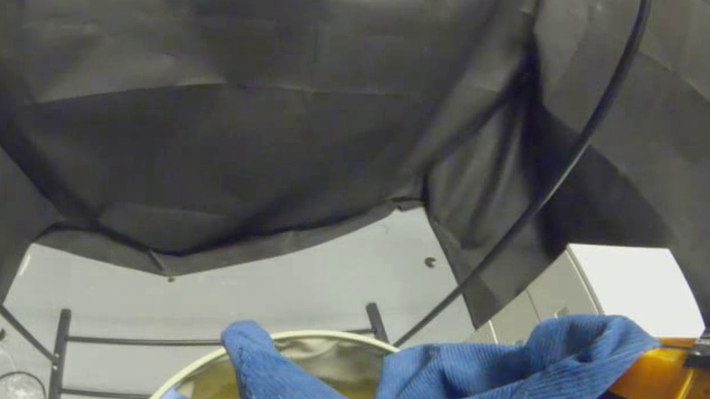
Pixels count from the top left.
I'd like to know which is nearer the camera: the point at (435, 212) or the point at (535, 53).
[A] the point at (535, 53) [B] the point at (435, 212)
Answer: [A]
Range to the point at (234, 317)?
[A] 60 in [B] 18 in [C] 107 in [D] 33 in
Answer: [D]
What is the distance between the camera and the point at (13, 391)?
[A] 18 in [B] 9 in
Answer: [A]
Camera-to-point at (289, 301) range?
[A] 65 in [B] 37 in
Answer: [B]
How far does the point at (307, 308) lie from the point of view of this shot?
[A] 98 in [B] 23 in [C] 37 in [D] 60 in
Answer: [C]
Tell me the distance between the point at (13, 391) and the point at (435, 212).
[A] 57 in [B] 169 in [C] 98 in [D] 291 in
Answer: [A]
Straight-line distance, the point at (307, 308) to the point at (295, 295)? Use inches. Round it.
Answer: 2 in
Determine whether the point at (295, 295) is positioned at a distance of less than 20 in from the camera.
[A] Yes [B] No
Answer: [B]
